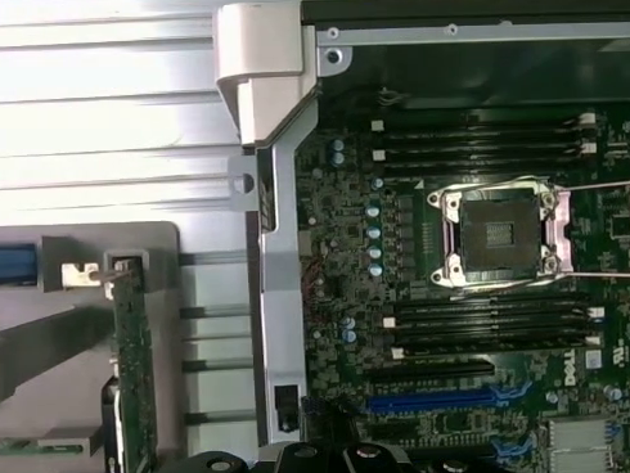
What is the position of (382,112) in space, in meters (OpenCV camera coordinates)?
(0.046, -0.085, 0.351)

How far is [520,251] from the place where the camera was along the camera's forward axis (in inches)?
14.34

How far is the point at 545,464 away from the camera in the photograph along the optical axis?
364mm

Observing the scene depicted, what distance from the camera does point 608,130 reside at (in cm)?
37.1

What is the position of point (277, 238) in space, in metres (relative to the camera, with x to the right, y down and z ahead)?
(-0.017, 0.001, 0.223)

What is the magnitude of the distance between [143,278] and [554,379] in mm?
301

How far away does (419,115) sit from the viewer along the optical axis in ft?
1.180

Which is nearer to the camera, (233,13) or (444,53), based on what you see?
(233,13)

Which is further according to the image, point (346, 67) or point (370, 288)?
point (370, 288)

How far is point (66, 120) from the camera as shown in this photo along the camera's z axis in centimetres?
37.0

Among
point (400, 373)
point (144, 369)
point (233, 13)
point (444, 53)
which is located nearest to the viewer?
point (233, 13)

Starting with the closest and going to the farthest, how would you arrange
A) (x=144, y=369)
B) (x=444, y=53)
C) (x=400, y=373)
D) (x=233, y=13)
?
(x=233, y=13)
(x=444, y=53)
(x=144, y=369)
(x=400, y=373)

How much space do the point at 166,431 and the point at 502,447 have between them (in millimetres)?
245

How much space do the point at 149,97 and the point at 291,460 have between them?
0.330m

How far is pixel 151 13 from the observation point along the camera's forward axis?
0.373m

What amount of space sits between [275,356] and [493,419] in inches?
9.06

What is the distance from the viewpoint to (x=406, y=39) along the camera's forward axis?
0.697 ft

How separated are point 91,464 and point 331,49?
0.332m

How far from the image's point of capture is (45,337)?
28.5 cm

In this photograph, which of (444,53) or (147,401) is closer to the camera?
(444,53)

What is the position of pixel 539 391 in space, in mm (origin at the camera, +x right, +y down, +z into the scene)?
(164, 113, 366)

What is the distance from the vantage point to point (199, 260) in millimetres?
374
